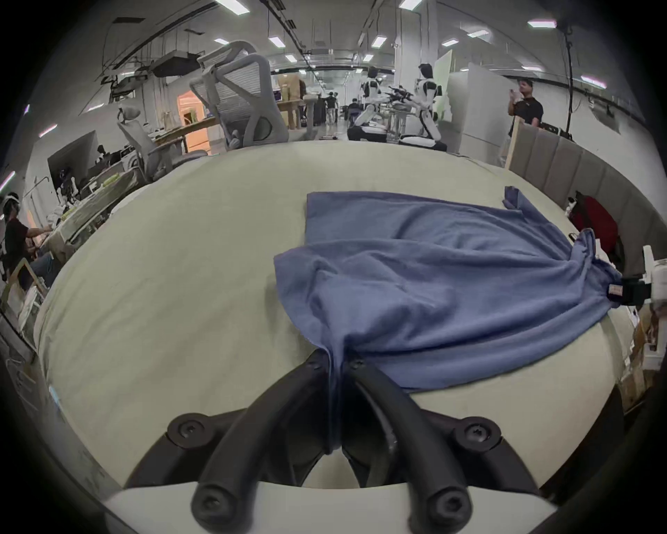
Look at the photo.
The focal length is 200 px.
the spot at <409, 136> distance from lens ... 2.3 m
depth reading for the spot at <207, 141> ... 4.9 m
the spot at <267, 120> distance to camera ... 0.8 m
